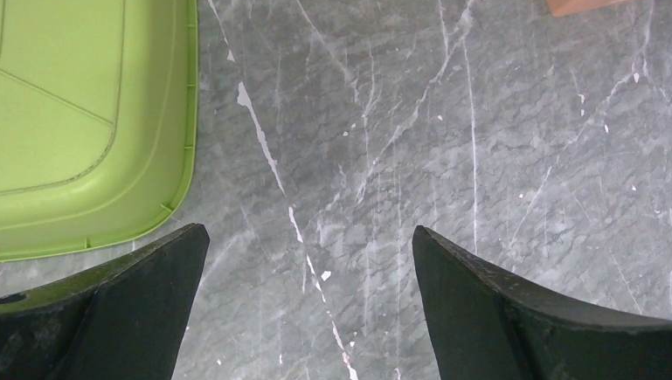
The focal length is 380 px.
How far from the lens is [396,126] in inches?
13.53

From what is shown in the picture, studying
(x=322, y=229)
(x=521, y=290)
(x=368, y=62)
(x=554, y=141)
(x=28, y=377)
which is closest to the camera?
(x=28, y=377)

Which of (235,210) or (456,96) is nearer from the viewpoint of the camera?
(235,210)

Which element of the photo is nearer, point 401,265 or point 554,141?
point 401,265

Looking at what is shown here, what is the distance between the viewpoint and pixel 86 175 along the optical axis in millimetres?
208

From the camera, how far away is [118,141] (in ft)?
0.704

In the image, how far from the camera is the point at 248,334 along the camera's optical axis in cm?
29.4

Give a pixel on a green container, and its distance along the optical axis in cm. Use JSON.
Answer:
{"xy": [50, 107], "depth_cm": 20.7}

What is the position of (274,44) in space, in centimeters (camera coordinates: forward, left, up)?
(32.6, 5.4, 12.7)

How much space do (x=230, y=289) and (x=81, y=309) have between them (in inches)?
9.11

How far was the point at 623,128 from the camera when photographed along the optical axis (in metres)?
0.403

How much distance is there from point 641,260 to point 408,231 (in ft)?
0.831

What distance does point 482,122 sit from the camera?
0.365 m

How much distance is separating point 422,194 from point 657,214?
26.4cm

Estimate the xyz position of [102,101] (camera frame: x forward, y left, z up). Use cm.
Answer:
(21.4, 13.7, 5.2)

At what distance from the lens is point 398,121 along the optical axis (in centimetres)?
34.5

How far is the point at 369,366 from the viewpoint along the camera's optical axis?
313mm

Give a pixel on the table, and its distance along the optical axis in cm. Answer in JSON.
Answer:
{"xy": [442, 152], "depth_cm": 35.1}
